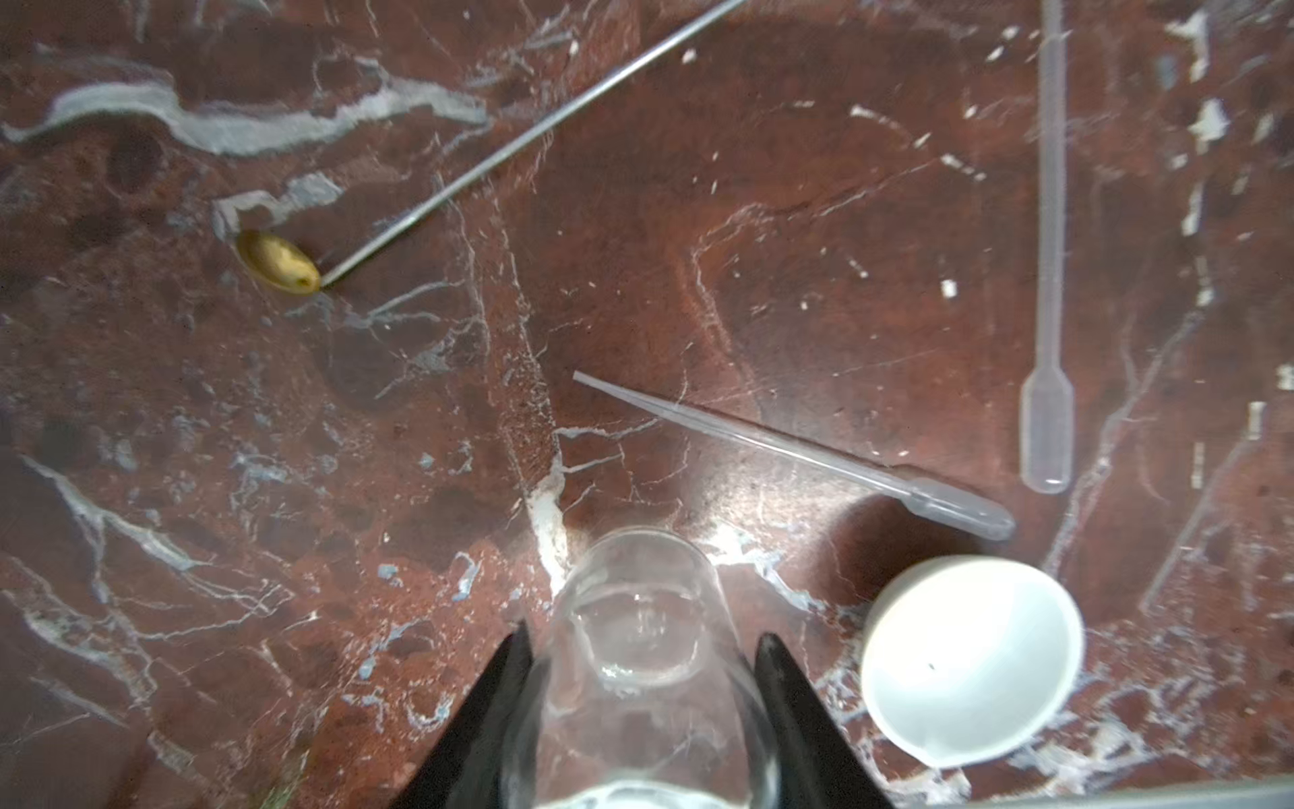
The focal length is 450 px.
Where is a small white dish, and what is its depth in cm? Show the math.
Pixel: (972, 650)
Opposite edges: (861, 662), (1081, 662)
Apparent size = 1081 − 861 = 220 px
Actual size ≈ 6.8 cm
Depth = focal length × actual size / apparent size = 450 × 6.8 / 220 = 13.9 cm
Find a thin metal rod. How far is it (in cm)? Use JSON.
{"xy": [640, 63], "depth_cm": 12.3}
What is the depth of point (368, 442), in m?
0.14
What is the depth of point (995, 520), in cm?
15.0
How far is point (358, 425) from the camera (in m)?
0.14
